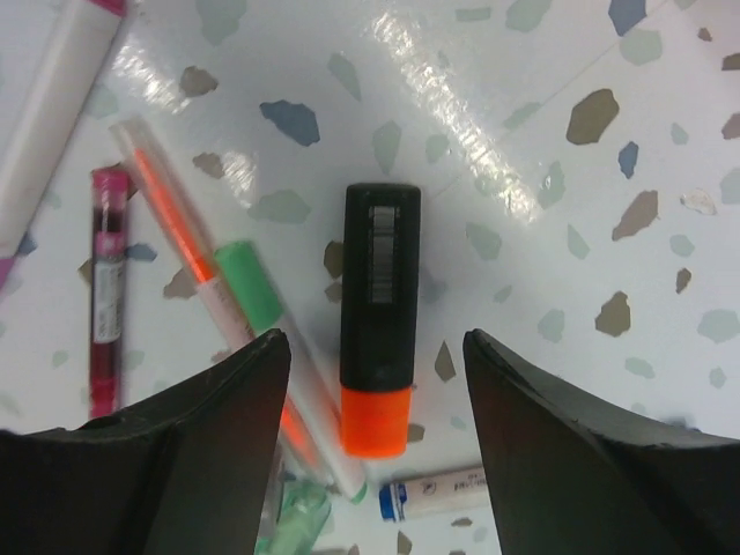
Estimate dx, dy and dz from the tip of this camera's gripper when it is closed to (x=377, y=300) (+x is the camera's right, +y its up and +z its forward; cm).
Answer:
(0.1, 1.3, 0.4)

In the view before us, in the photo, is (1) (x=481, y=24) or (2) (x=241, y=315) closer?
(1) (x=481, y=24)

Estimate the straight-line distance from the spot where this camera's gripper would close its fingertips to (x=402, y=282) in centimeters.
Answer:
2.1

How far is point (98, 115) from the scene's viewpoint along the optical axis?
13.8cm

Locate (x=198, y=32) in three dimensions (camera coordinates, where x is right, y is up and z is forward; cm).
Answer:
(-5.3, 7.3, 13.1)

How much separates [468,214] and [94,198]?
0.404ft

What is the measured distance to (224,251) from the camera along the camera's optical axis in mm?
154

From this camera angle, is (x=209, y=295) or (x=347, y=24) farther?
(x=209, y=295)

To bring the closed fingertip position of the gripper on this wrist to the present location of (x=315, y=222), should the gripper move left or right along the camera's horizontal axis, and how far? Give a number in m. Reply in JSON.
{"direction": "left", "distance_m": 0.020}

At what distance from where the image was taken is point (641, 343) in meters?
0.185

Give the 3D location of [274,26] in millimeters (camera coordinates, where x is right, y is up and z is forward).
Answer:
(-31, 75, 132)

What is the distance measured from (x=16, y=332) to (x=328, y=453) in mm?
125

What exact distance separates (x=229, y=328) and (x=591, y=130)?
142mm

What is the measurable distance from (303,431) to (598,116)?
0.158m

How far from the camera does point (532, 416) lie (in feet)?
0.282

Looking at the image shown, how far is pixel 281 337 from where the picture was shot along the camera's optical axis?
14.2 centimetres

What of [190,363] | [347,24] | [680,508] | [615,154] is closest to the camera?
[680,508]

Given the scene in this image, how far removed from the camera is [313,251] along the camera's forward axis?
6.28 inches

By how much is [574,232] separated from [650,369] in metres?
0.075

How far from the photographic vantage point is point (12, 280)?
0.511ft

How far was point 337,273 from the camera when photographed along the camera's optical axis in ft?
0.536

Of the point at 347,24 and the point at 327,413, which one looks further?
the point at 327,413

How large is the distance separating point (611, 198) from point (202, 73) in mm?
141

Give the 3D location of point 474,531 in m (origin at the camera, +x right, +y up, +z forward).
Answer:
(0.047, -0.122, 0.223)

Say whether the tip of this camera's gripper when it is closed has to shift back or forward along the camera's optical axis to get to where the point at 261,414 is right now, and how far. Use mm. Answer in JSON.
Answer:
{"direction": "back", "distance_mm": 30}

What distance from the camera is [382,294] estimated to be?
15.3 cm

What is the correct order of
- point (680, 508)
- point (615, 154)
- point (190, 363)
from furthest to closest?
point (190, 363), point (615, 154), point (680, 508)
